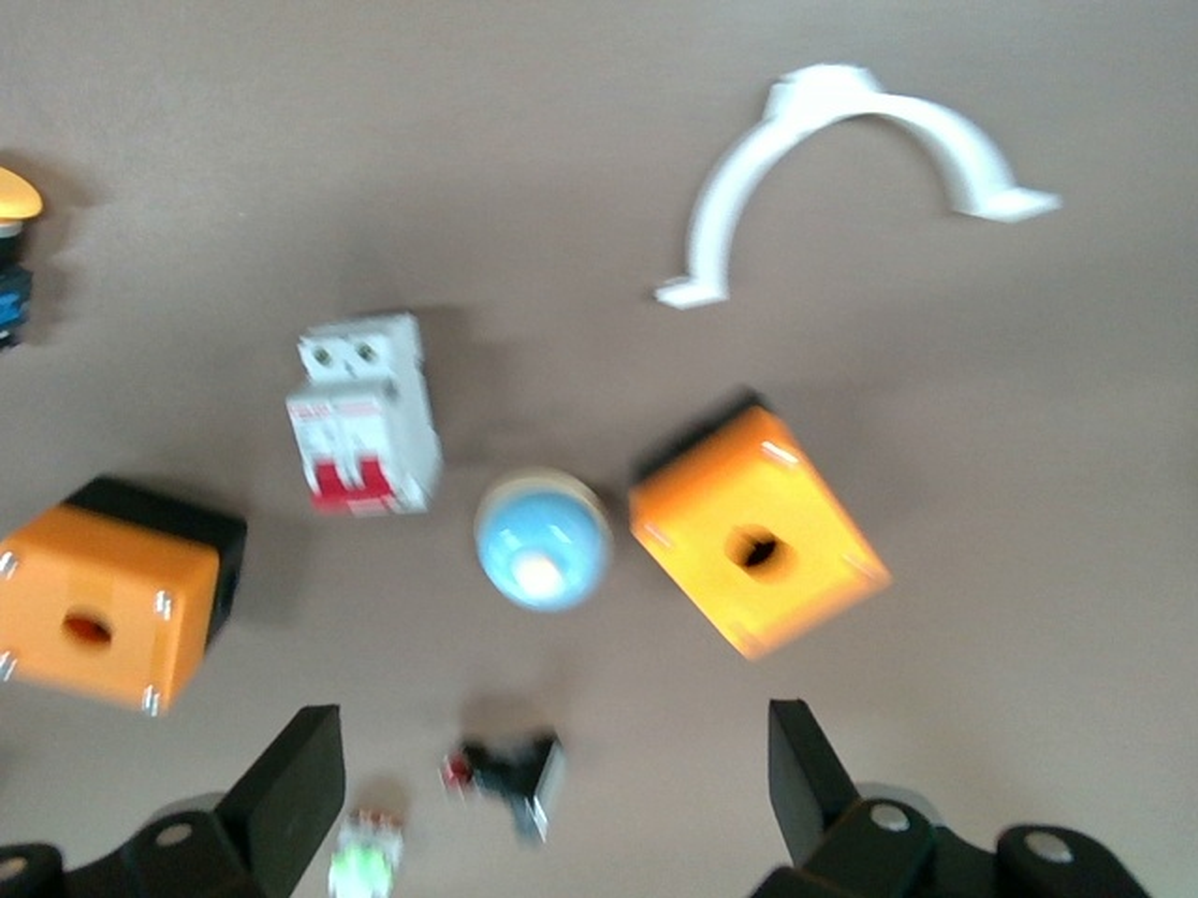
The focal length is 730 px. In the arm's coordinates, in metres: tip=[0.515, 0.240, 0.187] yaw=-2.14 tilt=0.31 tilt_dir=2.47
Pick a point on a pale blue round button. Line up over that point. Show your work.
Pale blue round button: at (543, 539)
Going straight down, the gripper lands at: (588, 408)
Offset right in the picture ≈ -0.020 m
Offset up in the picture ≈ -0.049 m
Picture right, in the arm's axes = (cos(yaw), sin(yaw)) = (cos(-2.14), sin(-2.14)) = (-0.539, -0.842)
Picture up, in the arm's axes = (-sin(yaw), cos(yaw)) = (0.842, -0.539)
Move = offset right × picture right + offset up × picture up = -0.020 × (-0.539, -0.842) + (-0.049) × (0.842, -0.539) = (-0.030, 0.043) m
Goal = tip + move = (0.515, 0.240) + (-0.030, 0.043) = (0.485, 0.283) m
Distance to move = √((-0.030)² + 0.043²) = 0.052 m
Lined up before the move (within 0.02 m)? 0.052 ≥ 0.02, so no
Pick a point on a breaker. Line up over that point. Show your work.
Breaker: at (365, 414)
Going straight down, the gripper lands at: (588, 408)
Offset right in the picture ≈ -0.081 m
Offset up in the picture ≈ 0.023 m
Picture right, in the arm's axes = (cos(yaw), sin(yaw)) = (cos(-2.14), sin(-2.14)) = (-0.539, -0.842)
Picture up, in the arm's axes = (-sin(yaw), cos(yaw)) = (0.842, -0.539)
Move = offset right × picture right + offset up × picture up = -0.081 × (-0.539, -0.842) + 0.023 × (0.842, -0.539) = (0.063, 0.056) m
Goal = tip + move = (0.515, 0.240) + (0.063, 0.056) = (0.578, 0.296) m
Distance to move = √(0.063² + 0.056²) = 0.084 m
Lined up before the move (within 0.02 m)? 0.084 ≥ 0.02, so no
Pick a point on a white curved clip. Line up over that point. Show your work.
White curved clip: at (830, 92)
Going straight down, the gripper lands at: (588, 408)
Offset right in the picture ≈ 0.094 m
Offset up in the picture ≈ 0.133 m
Picture right, in the arm's axes = (cos(yaw), sin(yaw)) = (cos(-2.14), sin(-2.14)) = (-0.539, -0.842)
Picture up, in the arm's axes = (-sin(yaw), cos(yaw)) = (0.842, -0.539)
Move = offset right × picture right + offset up × picture up = 0.094 × (-0.539, -0.842) + 0.133 × (0.842, -0.539) = (0.061, -0.151) m
Goal = tip + move = (0.515, 0.240) + (0.061, -0.151) = (0.576, 0.089) m
Distance to move = √(0.061² + (-0.151)²) = 0.163 m
Lined up before the move (within 0.02 m)? 0.163 ≥ 0.02, so no
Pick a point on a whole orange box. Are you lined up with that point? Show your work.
Whole orange box: at (757, 528)
Going straight down, the gripper lands at: (588, 408)
Offset right in the picture ≈ 0.070 m
Offset up in the picture ≈ -0.029 m
Picture right, in the arm's axes = (cos(yaw), sin(yaw)) = (cos(-2.14), sin(-2.14)) = (-0.539, -0.842)
Picture up, in the arm's axes = (-sin(yaw), cos(yaw)) = (0.842, -0.539)
Move = offset right × picture right + offset up × picture up = 0.070 × (-0.539, -0.842) + (-0.029) × (0.842, -0.539) = (-0.062, -0.043) m
Goal = tip + move = (0.515, 0.240) + (-0.062, -0.043) = (0.453, 0.197) m
Distance to move = √((-0.062)² + (-0.043)²) = 0.075 m
Lined up (within 0.02 m)? 0.075 ≥ 0.02, so no
